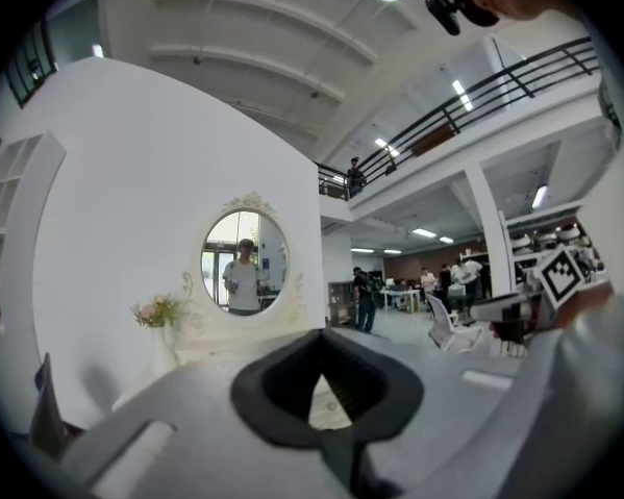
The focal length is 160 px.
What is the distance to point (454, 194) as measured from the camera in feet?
6.77

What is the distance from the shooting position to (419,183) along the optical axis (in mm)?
2027

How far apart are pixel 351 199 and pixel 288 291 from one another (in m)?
2.88

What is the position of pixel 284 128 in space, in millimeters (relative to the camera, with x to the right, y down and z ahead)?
(-822, -3637, 4049)

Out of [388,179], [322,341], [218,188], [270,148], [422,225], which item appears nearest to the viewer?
[322,341]

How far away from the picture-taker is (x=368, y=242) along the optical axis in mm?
4999

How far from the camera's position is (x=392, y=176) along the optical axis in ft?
7.81

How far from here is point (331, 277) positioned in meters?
4.34

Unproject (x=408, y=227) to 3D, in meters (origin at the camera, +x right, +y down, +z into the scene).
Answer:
(2.868, -0.659, 4.225)

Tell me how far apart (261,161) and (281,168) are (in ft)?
0.45

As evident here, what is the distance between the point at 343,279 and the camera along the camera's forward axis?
448.5 cm

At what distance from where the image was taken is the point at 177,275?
0.59 metres

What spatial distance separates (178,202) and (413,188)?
9.096 feet

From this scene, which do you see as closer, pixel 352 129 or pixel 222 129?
pixel 222 129

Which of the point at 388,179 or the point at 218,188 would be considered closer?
the point at 218,188

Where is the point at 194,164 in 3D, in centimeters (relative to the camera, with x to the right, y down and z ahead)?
(-64.8, -47.3, 69.4)

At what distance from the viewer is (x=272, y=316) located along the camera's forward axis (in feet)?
2.57

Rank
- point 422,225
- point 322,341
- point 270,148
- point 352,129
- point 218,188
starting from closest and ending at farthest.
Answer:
1. point 322,341
2. point 218,188
3. point 270,148
4. point 352,129
5. point 422,225

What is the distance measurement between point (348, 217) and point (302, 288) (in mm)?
2686

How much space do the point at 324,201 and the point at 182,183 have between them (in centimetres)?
267.2

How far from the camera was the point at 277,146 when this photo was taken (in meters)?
1.01

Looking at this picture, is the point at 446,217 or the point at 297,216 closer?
the point at 297,216

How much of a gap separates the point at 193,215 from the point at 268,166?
0.54 meters
